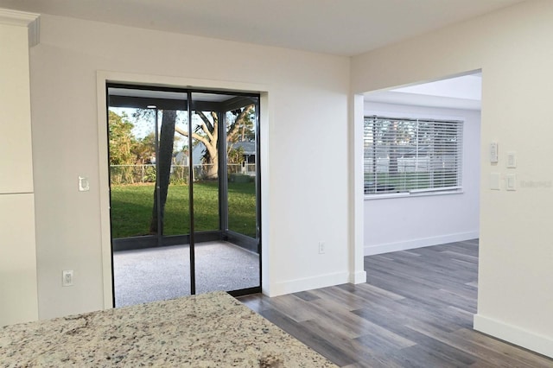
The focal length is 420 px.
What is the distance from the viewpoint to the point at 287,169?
174 inches

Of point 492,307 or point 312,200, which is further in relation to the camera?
point 312,200

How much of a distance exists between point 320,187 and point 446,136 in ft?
11.5

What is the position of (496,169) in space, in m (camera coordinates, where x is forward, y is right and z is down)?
(3.31, 1.73, -0.11)

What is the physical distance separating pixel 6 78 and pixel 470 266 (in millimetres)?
5427

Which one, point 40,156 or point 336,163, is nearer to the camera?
point 40,156

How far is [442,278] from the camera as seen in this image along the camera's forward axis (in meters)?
4.98

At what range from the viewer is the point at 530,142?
3080 mm

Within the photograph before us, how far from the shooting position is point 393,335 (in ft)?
11.0

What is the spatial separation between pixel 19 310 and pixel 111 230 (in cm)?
102

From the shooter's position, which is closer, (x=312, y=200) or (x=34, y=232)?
(x=34, y=232)

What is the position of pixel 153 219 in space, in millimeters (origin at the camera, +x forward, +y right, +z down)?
(4027, -1178, 343)

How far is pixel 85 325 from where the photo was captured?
129 cm

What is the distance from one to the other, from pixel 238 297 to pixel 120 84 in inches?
93.3

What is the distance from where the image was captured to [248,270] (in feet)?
14.9

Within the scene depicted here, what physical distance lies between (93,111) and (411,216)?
196 inches

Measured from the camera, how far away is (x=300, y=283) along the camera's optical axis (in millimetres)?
4531

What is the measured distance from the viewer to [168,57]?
3.77m

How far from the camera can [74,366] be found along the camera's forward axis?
3.37 ft

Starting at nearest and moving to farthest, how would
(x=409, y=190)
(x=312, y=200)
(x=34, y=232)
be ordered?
(x=34, y=232), (x=312, y=200), (x=409, y=190)

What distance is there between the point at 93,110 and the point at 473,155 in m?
6.35

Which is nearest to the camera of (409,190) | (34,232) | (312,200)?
(34,232)

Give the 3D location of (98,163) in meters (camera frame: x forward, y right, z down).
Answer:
(3.49, -1.47, -0.17)
